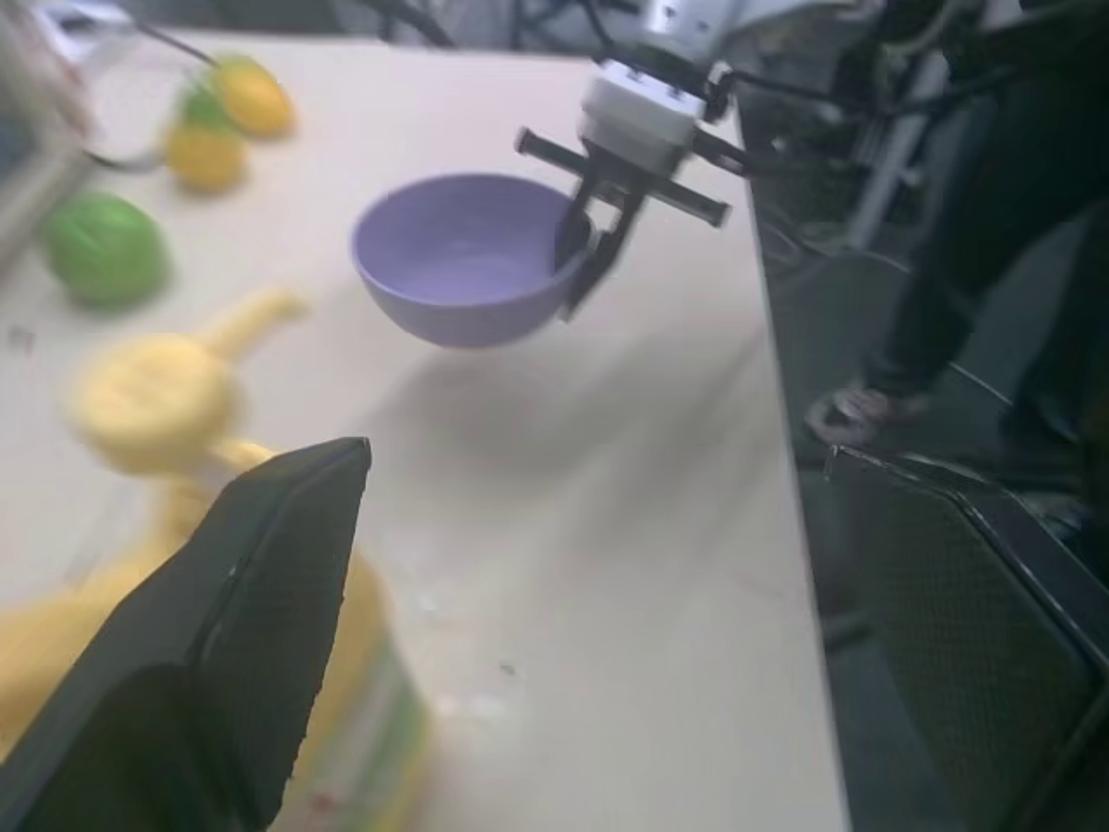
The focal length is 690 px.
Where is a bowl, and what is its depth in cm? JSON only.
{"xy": [468, 257], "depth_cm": 40.8}
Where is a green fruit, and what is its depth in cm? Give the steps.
Location: (104, 250)
Edges: (68, 199), (144, 300)
Span in the image = √((144 - 68)² + (300 - 199)²) = 126 px
True span ≈ 7.8 cm
Depth = focal length · true span / span in the image = 690 · 7.8 / 126 = 42.7 cm
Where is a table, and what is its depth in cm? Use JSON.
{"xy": [626, 520], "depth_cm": 35.9}
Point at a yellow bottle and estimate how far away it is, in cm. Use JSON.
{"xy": [155, 392], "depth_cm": 15.2}
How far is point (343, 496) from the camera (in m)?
0.088
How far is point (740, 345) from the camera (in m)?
0.441
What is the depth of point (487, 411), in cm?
40.6
